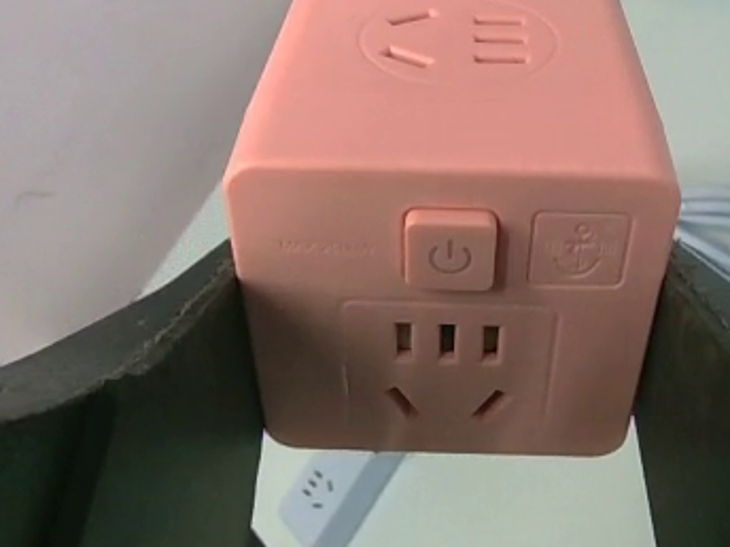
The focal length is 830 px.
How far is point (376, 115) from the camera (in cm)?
11.6
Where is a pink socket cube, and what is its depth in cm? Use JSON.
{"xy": [450, 183], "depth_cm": 10.8}
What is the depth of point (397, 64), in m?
0.127
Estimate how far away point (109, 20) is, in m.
0.800
